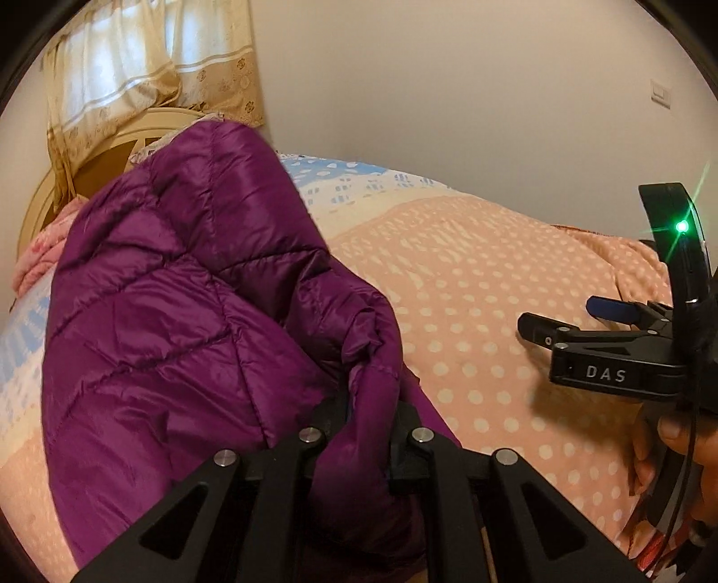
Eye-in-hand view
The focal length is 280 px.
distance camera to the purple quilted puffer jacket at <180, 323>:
131 mm
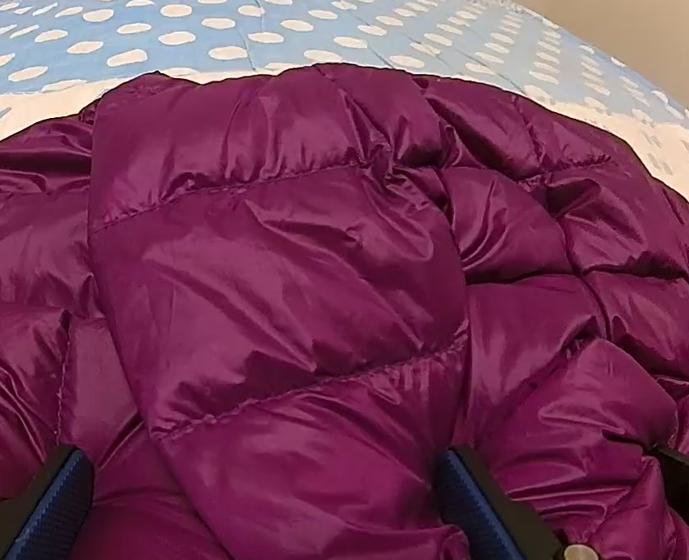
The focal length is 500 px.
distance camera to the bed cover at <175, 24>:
392 mm
